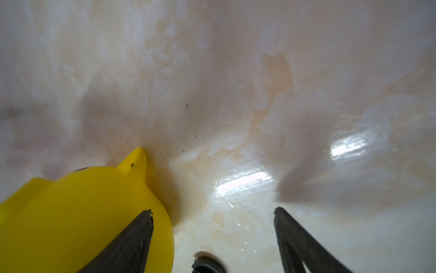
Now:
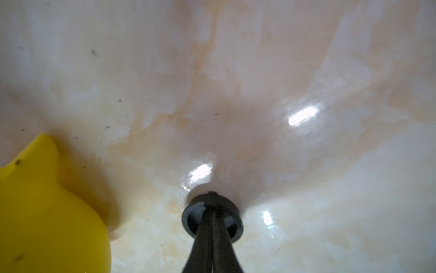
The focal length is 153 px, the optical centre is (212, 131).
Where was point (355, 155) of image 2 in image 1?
[381, 208]
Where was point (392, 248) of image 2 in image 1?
out of view
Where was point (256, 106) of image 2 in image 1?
[295, 156]
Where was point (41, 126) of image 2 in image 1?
[139, 142]
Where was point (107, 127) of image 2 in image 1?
[183, 151]
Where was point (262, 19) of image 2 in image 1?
[305, 102]
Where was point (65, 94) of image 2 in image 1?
[161, 126]
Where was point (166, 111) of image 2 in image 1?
[226, 148]
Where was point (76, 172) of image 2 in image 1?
[153, 176]
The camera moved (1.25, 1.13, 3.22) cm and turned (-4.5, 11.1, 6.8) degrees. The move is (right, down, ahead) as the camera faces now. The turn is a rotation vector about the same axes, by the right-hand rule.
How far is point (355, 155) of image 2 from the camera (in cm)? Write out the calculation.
In image 1: (381, 208)
Lens distortion: small, but non-square pixels can throw off triangulation
Depth ≈ 6.8 cm
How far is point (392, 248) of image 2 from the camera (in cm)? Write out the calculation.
In image 1: out of view, so can't triangulate
Depth ≈ 8.6 cm
